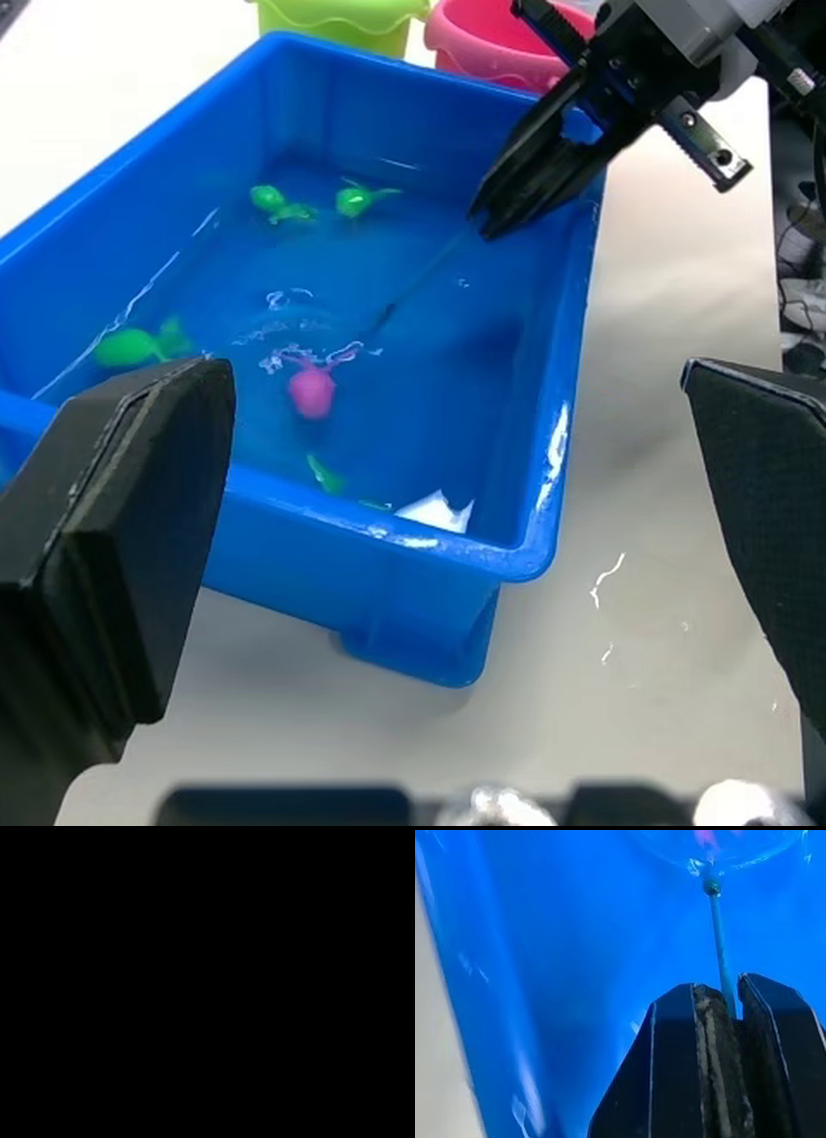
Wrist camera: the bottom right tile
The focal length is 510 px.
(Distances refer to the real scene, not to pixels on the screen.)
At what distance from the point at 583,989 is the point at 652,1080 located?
0.249 feet

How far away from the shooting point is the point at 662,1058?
6.7 cm

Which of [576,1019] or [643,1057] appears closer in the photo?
[643,1057]

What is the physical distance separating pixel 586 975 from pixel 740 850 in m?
0.062

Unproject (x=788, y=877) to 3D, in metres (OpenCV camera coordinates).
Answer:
(0.054, -0.035, 0.158)

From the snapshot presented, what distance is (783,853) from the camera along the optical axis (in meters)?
0.157

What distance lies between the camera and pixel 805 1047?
0.212 ft

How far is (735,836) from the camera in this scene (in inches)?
5.98

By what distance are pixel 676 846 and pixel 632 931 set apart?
1.16 inches

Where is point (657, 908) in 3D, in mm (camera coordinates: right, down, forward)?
(11, -22, 146)

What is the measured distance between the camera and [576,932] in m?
0.141

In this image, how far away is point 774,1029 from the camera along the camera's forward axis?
67 mm

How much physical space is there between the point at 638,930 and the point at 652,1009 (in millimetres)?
67

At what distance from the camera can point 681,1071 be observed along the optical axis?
0.064 meters

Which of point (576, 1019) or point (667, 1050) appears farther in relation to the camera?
point (576, 1019)

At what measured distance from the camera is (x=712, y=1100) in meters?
0.064

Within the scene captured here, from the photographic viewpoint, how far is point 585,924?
0.142 metres

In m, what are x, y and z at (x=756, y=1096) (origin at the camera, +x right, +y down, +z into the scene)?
(0.018, 0.015, 0.067)

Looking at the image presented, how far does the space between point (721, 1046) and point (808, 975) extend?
9.7 centimetres
